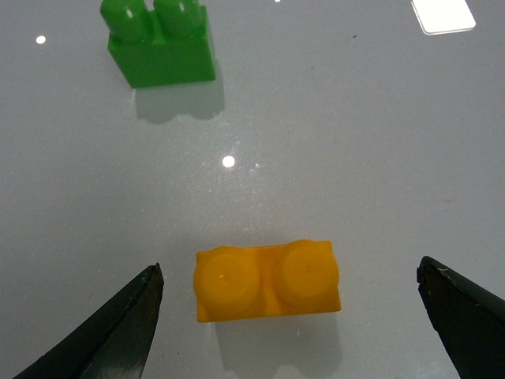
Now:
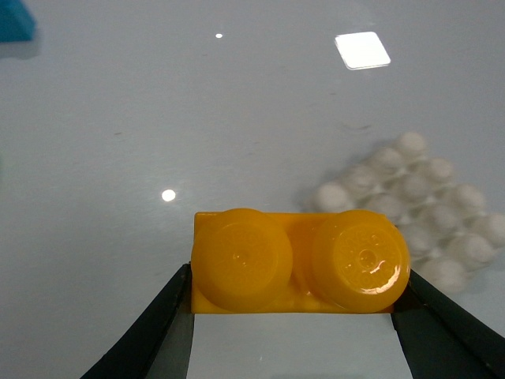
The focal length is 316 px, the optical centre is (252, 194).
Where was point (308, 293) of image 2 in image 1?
moved
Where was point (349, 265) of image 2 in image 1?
moved
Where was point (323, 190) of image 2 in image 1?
out of view
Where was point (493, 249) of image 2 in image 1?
out of view
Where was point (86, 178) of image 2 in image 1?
[315, 92]
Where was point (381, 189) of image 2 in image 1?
out of view
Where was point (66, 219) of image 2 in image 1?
[303, 137]
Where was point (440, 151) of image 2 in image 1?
out of view
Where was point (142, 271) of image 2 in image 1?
[409, 200]
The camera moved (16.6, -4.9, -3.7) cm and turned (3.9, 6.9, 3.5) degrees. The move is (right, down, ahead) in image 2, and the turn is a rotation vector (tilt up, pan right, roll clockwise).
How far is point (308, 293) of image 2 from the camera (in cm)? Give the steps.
Match in image 1: it moved, so can't triangulate
Depth ≈ 9.0 cm
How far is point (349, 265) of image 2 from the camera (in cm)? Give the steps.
Match in image 1: it moved, so can't triangulate
Depth ≈ 8.1 cm
